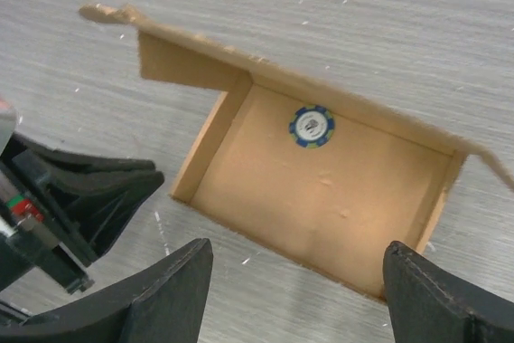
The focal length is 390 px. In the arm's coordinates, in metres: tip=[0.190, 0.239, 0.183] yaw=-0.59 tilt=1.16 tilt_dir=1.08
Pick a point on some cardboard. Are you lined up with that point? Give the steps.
Cardboard: pixel (337, 197)
Where the gripper would land if it went straight down: (342, 281)
Offset right in the picture ≈ -0.002 m
Offset up in the picture ≈ 0.069 m
Picture right, in the arm's axes = (cos(yaw), sin(yaw)) = (cos(-0.59), sin(-0.59)) = (0.831, -0.556)
Picture up, in the arm's axes = (-sin(yaw), cos(yaw)) = (0.556, 0.831)
Move = offset right × picture right + offset up × picture up = -0.002 × (0.831, -0.556) + 0.069 × (0.556, 0.831) = (0.037, 0.058) m
Goal = tip + move = (0.190, 0.239) + (0.037, 0.058) = (0.227, 0.297) m
Length of the move = √(0.037² + 0.058²) = 0.069 m
Lined up (within 0.02 m)? 0.069 ≥ 0.02, so no
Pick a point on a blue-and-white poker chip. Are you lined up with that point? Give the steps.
Blue-and-white poker chip: pixel (311, 127)
Where the gripper would land if it went straight down: (342, 281)
Offset right in the picture ≈ -0.023 m
Offset up in the picture ≈ 0.133 m
Picture right, in the arm's axes = (cos(yaw), sin(yaw)) = (cos(-0.59), sin(-0.59)) = (0.831, -0.556)
Picture up, in the arm's axes = (-sin(yaw), cos(yaw)) = (0.556, 0.831)
Move = offset right × picture right + offset up × picture up = -0.023 × (0.831, -0.556) + 0.133 × (0.556, 0.831) = (0.055, 0.123) m
Goal = tip + move = (0.190, 0.239) + (0.055, 0.123) = (0.245, 0.362) m
Length of the move = √(0.055² + 0.123²) = 0.135 m
Lined up (within 0.02 m)? 0.135 ≥ 0.02, so no
